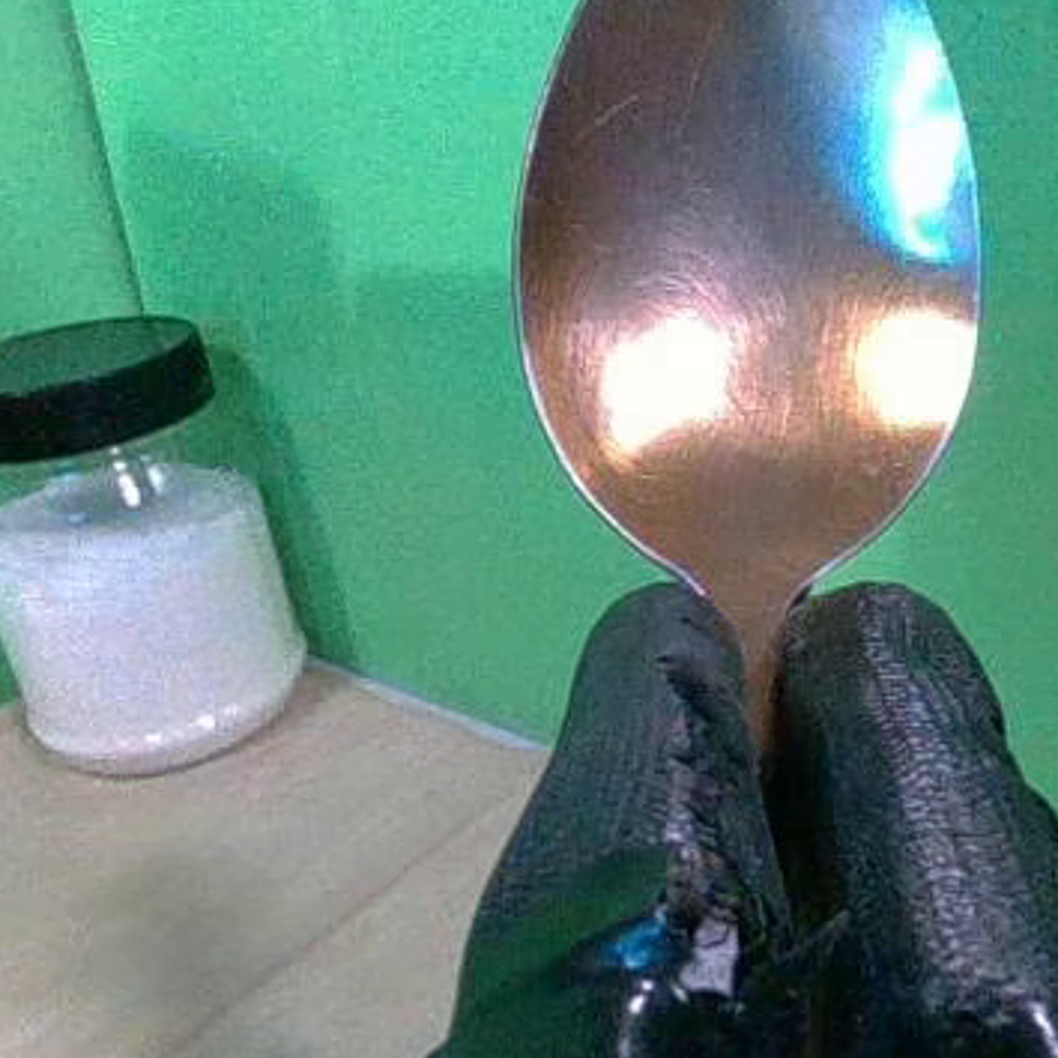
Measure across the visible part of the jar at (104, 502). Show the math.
Actual size ≈ 17.1 cm
Edge pixels: (43, 333), (197, 757)
Size in pixels = √((197 − 43)² + (757 − 333)²) = 451 px
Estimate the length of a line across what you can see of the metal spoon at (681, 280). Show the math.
Actual size ≈ 4.2 cm
Edge pixels: (518, 280), (978, 280)
Size in pixels = 978 − 518 = 460 px
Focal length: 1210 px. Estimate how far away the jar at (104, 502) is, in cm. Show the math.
Depth = focal length × actual size / size in pixels = 1210 × 17.1 / 451 = 45.9 cm
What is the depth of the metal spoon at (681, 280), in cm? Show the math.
Depth = focal length × actual size / size in pixels = 1210 × 4.2 / 460 = 11.0 cm
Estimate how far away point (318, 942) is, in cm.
36.4
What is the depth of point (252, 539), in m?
0.461
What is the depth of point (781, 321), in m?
0.110
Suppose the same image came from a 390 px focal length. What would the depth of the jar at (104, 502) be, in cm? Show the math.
Depth = focal length × actual size / size in pixels = 390 × 17.1 / 451 = 14.8 cm
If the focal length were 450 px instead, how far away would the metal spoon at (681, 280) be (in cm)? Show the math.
Depth = focal length × actual size / size in pixels = 450 × 4.2 / 460 = 4.1 cm
